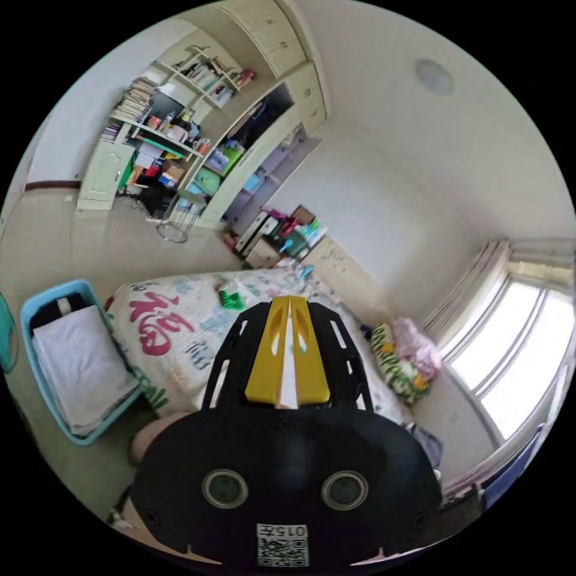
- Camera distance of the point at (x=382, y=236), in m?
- approximately 2.725 metres
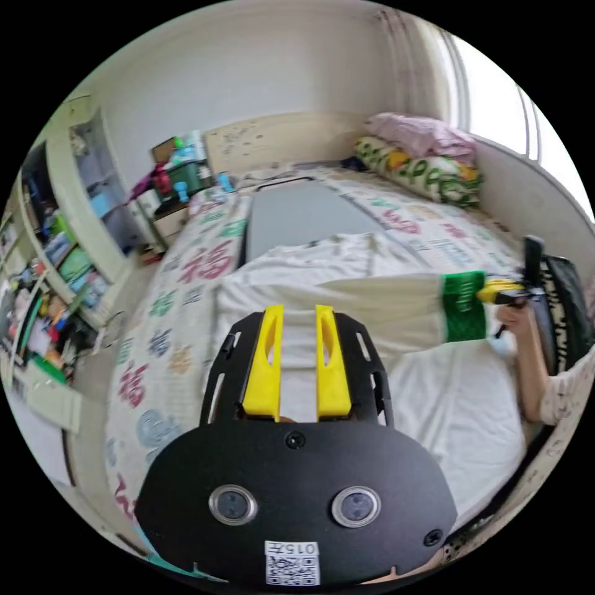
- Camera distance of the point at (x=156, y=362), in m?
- approximately 0.417 metres
